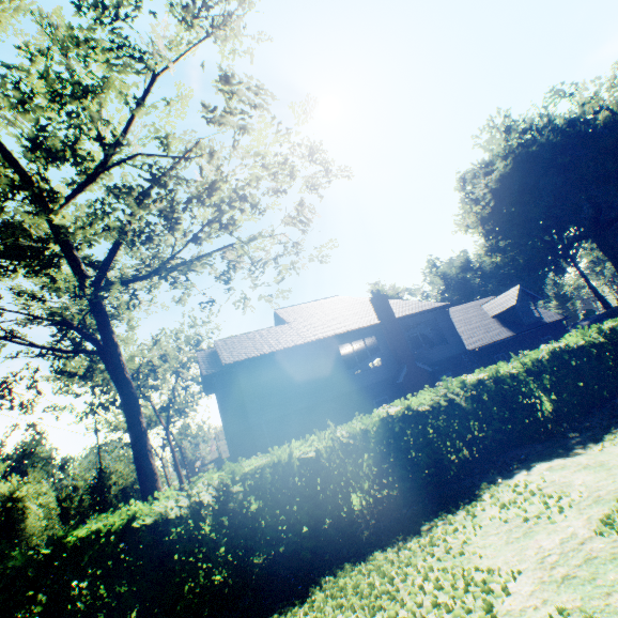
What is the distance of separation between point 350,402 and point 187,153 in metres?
15.5

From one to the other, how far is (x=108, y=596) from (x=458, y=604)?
6.84 m

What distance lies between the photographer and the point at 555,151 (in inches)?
1640

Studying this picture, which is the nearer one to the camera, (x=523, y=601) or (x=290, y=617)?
(x=523, y=601)

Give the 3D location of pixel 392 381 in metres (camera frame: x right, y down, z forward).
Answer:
(5.11, 4.37, 20.93)

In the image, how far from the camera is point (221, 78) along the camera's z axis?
333 inches

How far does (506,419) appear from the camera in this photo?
11165 millimetres

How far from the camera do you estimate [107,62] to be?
253 inches

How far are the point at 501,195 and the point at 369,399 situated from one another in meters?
36.3

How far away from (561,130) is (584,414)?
44.4m

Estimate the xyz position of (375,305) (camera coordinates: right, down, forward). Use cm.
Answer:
(440, -26, 2245)

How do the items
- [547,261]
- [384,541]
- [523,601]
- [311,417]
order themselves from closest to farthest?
[523,601] < [384,541] < [311,417] < [547,261]

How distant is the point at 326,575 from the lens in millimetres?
6783

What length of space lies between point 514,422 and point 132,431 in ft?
36.9

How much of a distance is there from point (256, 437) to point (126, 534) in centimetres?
1074

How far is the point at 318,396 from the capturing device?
19.6 metres

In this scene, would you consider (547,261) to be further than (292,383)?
Yes

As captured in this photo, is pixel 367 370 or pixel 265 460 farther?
pixel 367 370

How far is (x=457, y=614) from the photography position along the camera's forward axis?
434cm

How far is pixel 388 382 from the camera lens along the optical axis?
21.1 m

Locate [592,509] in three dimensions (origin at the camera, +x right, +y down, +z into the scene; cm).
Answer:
(451, 318, 550)

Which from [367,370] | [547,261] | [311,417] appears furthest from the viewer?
[547,261]

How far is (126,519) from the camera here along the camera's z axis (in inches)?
298
